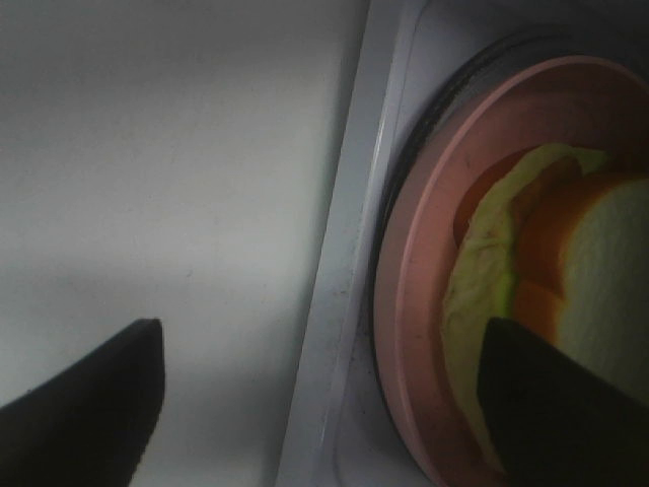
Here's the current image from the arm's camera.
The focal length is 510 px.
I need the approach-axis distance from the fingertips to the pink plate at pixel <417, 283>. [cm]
Roughly 9.6 cm
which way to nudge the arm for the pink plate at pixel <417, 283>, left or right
Right
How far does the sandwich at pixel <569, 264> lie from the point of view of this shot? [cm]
Roughly 20.7 cm
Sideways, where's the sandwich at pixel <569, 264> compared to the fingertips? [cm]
10.1 cm to the right
